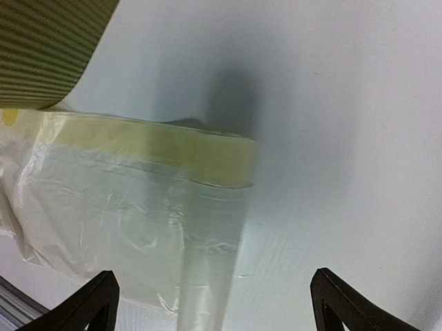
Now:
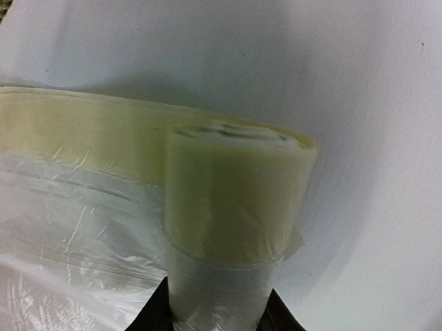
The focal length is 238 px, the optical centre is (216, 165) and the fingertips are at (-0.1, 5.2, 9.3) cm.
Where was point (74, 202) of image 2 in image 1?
[128, 177]
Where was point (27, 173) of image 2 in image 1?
[102, 160]
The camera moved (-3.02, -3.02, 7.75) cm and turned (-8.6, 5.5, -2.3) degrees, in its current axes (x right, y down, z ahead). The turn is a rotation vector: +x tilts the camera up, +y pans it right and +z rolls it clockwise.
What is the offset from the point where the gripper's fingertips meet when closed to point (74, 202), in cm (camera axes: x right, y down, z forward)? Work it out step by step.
Match in image 1: (128, 177)
Lens distortion: too large to triangulate
Estimated depth ≈ 8.2 cm
Right of the camera ≈ -5.6 cm
Down from the camera ≈ 1.4 cm
Offset = (right, down, depth) − fingertips = (-5.6, 1.4, 8.2) − (-0.1, 5.2, 9.3) = (-5.5, -3.8, -1.1) cm
Would the fingertips close on that exact spot? no
